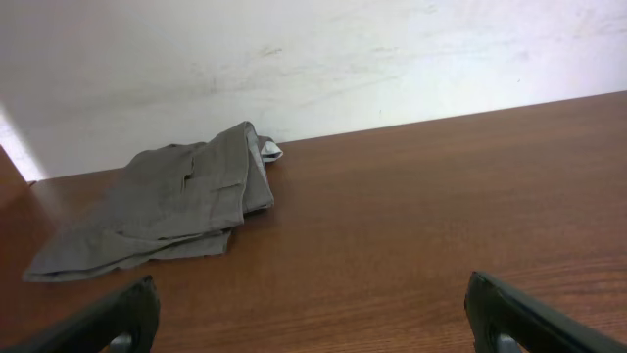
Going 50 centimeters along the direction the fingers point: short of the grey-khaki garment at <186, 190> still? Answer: no
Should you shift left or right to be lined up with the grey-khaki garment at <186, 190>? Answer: left
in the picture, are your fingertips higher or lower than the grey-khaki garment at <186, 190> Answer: lower
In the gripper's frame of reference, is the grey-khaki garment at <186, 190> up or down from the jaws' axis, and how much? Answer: down: 13.5 centimeters
